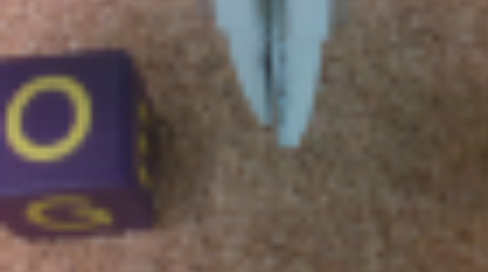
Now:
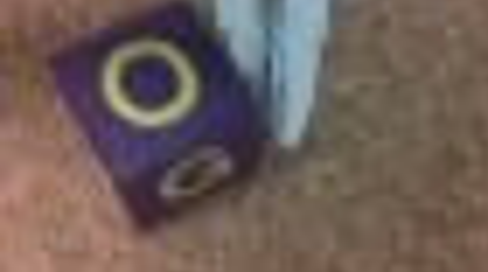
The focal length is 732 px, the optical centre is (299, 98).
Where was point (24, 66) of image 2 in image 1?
out of view
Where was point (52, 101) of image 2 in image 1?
out of view
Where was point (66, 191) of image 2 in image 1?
out of view
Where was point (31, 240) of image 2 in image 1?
out of view
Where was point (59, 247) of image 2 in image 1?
out of view
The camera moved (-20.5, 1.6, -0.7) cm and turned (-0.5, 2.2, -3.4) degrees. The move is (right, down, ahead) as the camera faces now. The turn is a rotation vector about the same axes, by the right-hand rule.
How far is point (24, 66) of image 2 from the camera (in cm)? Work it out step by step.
Match in image 1: out of view, so can't triangulate
Estimated depth ≈ 19.7 cm
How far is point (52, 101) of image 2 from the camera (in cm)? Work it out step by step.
Match in image 1: out of view, so can't triangulate
Estimated depth ≈ 19.3 cm
